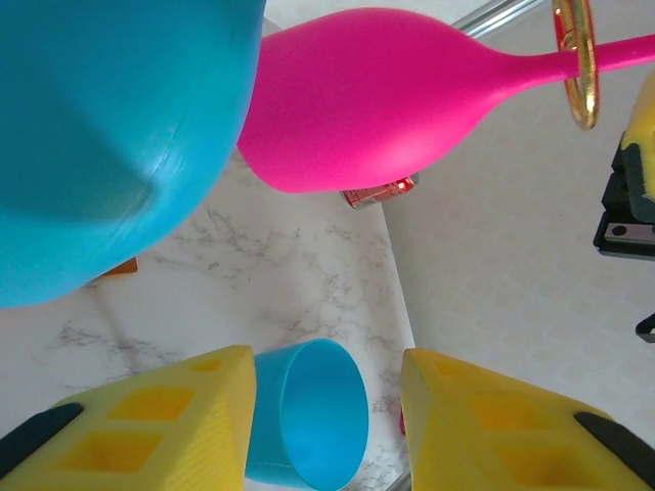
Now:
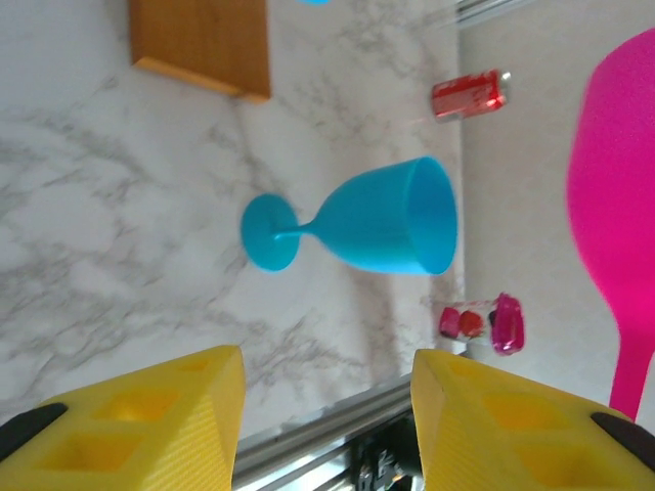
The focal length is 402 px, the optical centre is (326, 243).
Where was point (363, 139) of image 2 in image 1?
[271, 261]
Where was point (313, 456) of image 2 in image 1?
out of view
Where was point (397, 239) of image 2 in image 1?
[282, 469]
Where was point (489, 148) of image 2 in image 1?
[415, 218]
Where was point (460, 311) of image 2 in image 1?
hidden
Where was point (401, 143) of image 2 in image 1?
[317, 247]
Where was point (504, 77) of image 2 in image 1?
hidden
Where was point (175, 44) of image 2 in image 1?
out of view
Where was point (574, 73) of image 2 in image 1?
[476, 136]
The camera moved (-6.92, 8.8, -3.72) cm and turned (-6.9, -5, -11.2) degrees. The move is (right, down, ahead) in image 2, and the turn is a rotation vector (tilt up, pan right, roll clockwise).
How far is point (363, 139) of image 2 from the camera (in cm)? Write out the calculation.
In image 1: (271, 261)
Lens distortion: small
Without the rotation = (271, 261) rotated by (6.9, 5, 11.2) degrees = (308, 205)
Parallax in y = 205 - 139 = 66 px
Pixels from centre = 205 - 243 = -38 px
Depth = (focal length * move down - pixels from centre * move ahead) / parallax = (402 * 8.8 - (-38) * (-3.72)) / 66 = (3537.6 - 141.36) / 66 = 3396.24 / 66 = 51.5 cm
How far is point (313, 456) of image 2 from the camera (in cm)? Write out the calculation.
In image 1: out of view, so can't triangulate
Estimated depth: about 41.7 cm
